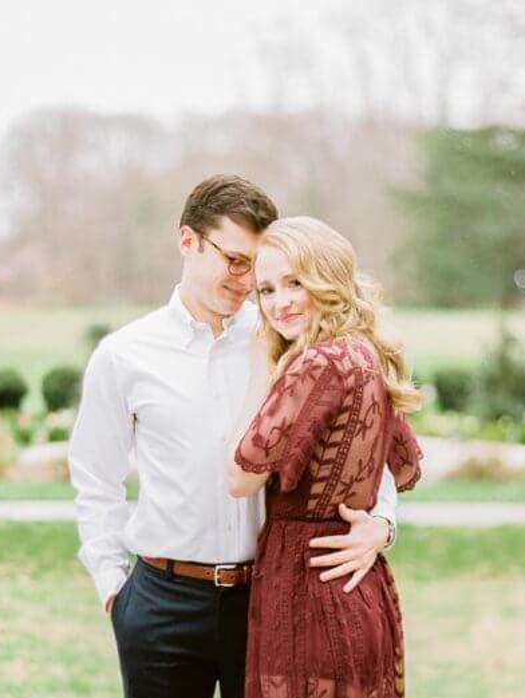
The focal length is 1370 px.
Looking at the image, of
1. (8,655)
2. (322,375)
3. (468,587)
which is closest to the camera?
(322,375)

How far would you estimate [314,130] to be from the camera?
16.8 metres

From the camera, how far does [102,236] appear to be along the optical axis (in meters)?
16.3

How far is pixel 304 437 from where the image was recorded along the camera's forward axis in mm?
2114

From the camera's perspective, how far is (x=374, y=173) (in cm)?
1703

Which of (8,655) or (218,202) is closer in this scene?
(218,202)

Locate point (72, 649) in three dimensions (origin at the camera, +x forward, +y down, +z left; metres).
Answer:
(6.08, 1.34, 0.85)

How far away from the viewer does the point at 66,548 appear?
25.6 ft

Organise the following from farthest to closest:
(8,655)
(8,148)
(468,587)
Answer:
(8,148)
(468,587)
(8,655)

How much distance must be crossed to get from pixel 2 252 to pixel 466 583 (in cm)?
961

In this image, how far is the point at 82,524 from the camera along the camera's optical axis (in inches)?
95.8

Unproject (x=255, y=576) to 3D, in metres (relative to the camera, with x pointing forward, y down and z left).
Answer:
(2.21, 0.37, 0.01)

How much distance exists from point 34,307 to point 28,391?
194 centimetres

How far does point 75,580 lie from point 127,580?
5150mm

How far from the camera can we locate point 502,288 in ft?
54.3

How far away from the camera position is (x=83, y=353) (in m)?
14.8

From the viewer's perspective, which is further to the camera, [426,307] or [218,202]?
[426,307]

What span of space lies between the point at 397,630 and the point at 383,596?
0.22 feet

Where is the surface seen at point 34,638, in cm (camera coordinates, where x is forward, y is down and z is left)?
(626, 133, 105)

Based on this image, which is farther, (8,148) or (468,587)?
(8,148)

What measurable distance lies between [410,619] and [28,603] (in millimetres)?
1936

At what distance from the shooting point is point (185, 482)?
2305 mm

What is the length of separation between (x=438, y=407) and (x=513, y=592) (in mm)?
7133
